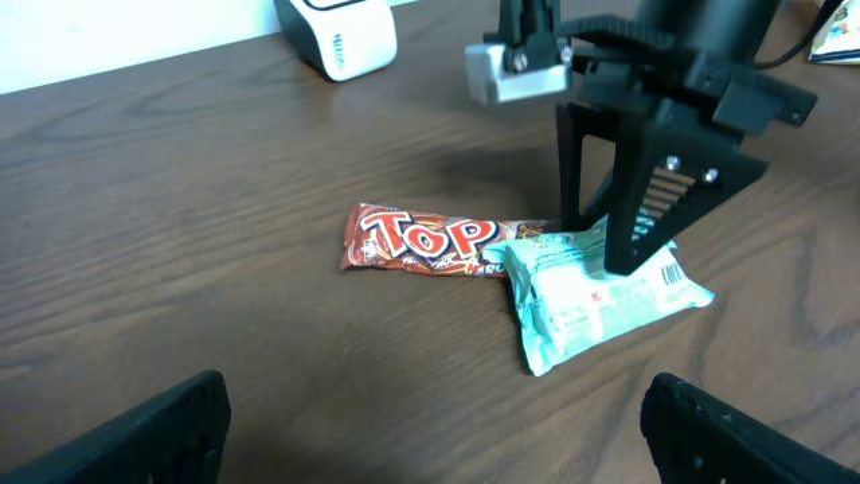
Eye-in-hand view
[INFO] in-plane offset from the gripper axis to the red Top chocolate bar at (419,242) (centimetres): left 0.8, then down 4.8
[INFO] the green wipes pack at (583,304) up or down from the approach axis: down
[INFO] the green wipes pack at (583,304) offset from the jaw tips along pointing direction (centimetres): 13.0
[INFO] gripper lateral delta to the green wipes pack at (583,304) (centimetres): right 8.3
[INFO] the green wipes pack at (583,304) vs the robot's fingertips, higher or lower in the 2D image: higher
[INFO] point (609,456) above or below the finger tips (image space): below
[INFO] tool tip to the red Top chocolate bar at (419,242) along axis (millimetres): 176
